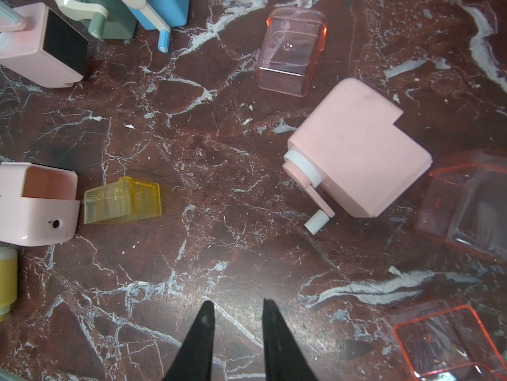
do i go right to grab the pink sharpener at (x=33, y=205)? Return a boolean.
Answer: False
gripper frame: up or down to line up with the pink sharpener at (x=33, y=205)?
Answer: Go down.
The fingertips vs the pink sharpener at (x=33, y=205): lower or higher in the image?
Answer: The fingertips are lower in the image.
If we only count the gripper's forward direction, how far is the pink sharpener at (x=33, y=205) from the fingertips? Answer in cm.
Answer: Still 11.9 cm.
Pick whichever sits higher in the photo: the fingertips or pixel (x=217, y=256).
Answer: Pixel (x=217, y=256) is higher in the photo.
